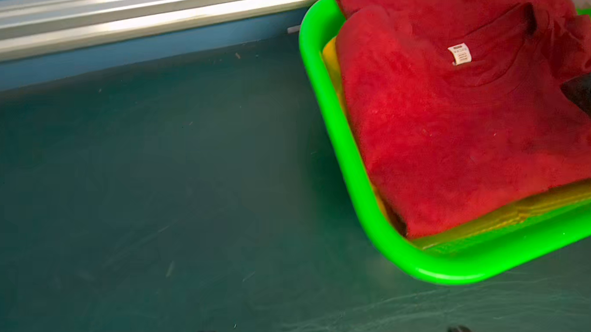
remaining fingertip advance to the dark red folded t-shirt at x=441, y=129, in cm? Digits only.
18.8
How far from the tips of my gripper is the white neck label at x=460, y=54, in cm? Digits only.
29.1
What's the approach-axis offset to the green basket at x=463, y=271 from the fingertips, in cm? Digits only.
7.3
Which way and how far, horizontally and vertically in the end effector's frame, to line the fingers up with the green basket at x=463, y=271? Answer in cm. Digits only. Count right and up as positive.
(8.3, -6.1)
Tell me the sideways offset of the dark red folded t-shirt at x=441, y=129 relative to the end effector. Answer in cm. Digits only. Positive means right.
9.8
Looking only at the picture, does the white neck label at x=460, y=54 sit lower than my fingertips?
no
